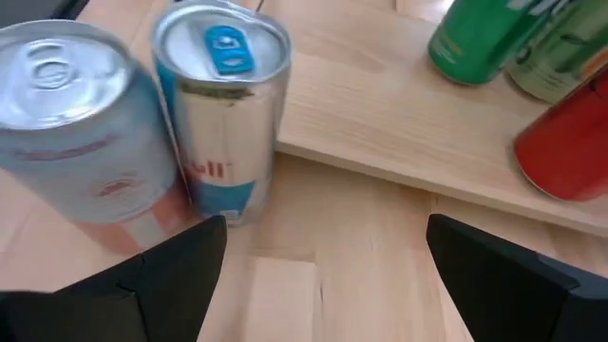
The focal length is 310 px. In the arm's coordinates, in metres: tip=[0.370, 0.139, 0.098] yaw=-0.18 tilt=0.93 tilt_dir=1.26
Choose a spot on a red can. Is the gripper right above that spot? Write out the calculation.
Red can: at (562, 142)
Going straight down, the gripper lands at: (290, 289)
Gap right in the picture ≈ 0.162 m
Gap up in the picture ≈ 0.077 m
Picture right, in the arm's axes = (cos(yaw), sin(yaw)) = (cos(-0.18), sin(-0.18)) = (0.984, -0.179)
Picture up, in the arm's axes = (-sin(yaw), cos(yaw)) = (0.179, 0.984)
Move = gap right × picture right + gap up × picture up = 0.162 × (0.984, -0.179) + 0.077 × (0.179, 0.984) = (0.173, 0.047) m
Target = tip + move = (0.370, 0.139) + (0.173, 0.047) = (0.543, 0.186) m
Distance to move = √(0.173² + 0.047²) = 0.179 m
Lined up (within 0.02 m)? 0.179 ≥ 0.02, so no
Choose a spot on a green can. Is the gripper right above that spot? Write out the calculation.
Green can: at (564, 56)
Going straight down, the gripper lands at: (290, 289)
Gap right in the picture ≈ 0.204 m
Gap up in the picture ≈ 0.165 m
Picture right, in the arm's axes = (cos(yaw), sin(yaw)) = (cos(-0.18), sin(-0.18)) = (0.984, -0.179)
Picture up, in the arm's axes = (-sin(yaw), cos(yaw)) = (0.179, 0.984)
Move = gap right × picture right + gap up × picture up = 0.204 × (0.984, -0.179) + 0.165 × (0.179, 0.984) = (0.230, 0.126) m
Target = tip + move = (0.370, 0.139) + (0.230, 0.126) = (0.600, 0.265) m
Distance to move = √(0.230² + 0.126²) = 0.262 m
Lined up (within 0.02 m)? 0.262 ≥ 0.02, so no
